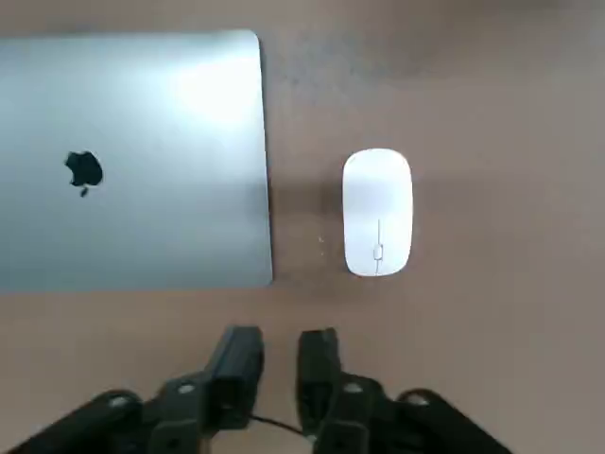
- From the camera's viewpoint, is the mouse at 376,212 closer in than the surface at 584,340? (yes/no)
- yes
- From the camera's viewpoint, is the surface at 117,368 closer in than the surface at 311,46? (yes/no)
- no
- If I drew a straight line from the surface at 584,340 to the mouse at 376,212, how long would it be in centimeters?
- Best guess: 25.4 cm.
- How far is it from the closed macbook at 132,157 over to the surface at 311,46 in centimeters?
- Approximately 17.2 cm.
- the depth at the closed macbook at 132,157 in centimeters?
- Looks like 30.2 cm.
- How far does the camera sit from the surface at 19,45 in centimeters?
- Roughly 28.3 cm from the viewpoint.
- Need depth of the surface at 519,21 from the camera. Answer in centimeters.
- About 28.7 cm.
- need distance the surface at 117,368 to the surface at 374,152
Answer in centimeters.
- About 32.2 cm, straight-line.
